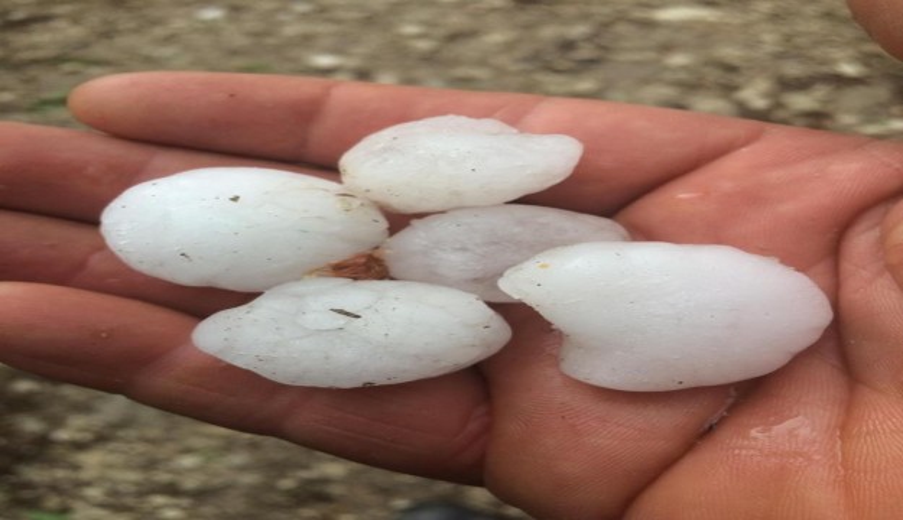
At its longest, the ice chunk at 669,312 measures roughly 4.0 centimetres.
